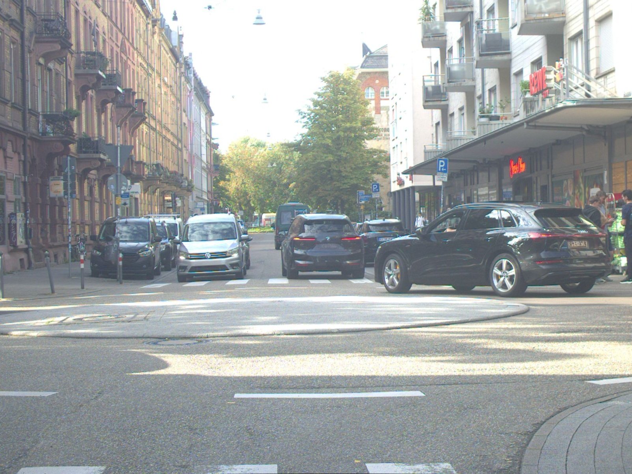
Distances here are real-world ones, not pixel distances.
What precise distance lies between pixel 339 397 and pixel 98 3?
5226cm

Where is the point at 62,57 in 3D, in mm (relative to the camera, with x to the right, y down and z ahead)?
(-9205, -6465, 49098)

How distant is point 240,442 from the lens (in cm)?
879

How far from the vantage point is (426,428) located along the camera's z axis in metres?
9.34

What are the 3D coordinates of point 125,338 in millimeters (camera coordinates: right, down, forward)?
(-2269, 1197, 16115)

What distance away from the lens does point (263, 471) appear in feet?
25.6

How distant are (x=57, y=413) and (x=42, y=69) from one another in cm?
3827

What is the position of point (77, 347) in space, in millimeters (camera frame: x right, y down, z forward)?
(-2665, 1222, 15137)

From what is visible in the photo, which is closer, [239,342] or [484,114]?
[239,342]

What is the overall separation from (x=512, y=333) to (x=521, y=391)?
4545mm

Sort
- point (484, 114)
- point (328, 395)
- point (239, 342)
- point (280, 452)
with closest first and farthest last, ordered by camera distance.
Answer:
point (280, 452), point (328, 395), point (239, 342), point (484, 114)

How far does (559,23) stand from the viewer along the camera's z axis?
35.1 meters

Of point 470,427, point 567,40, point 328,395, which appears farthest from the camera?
point 567,40

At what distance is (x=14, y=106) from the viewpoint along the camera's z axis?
4160 centimetres

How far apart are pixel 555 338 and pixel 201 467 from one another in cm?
791

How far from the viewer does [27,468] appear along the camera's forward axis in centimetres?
809

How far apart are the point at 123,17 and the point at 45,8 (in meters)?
23.3

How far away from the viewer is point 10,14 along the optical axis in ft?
135

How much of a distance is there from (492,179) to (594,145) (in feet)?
60.9

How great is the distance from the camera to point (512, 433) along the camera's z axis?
363 inches

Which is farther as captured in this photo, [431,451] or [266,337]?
[266,337]

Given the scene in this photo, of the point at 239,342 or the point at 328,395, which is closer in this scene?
the point at 328,395

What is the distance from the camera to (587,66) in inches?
1356
